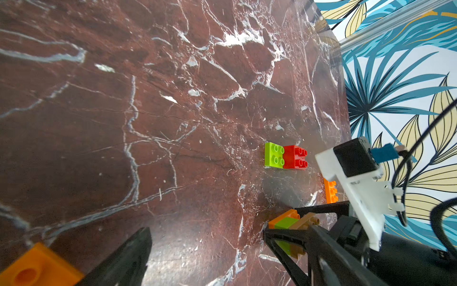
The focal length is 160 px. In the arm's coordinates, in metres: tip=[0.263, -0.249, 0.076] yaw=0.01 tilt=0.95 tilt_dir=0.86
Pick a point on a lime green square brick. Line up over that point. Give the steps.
Lime green square brick: pixel (273, 150)
Spot straight below the gripper: (179, 214)
Error right in the picture ≈ 0.129 m
Error up in the picture ≈ 0.064 m
Picture right, in the arm's axes = (cos(yaw), sin(yaw)) = (cos(0.01), sin(0.01)) = (1.000, 0.010)
Picture up, in the arm's axes = (-sin(yaw), cos(yaw)) = (-0.010, 1.000)
Move = error right × picture right + error up × picture up = 0.129 × (1.000, 0.010) + 0.064 × (-0.010, 1.000) = (0.128, 0.065) m
Goal = tip + move = (0.263, -0.249) + (0.128, 0.065) = (0.391, -0.184) m
Length of the move = √(0.128² + 0.065²) = 0.144 m
Lined up already (within 0.02 m)? 0.144 ≥ 0.02, so no
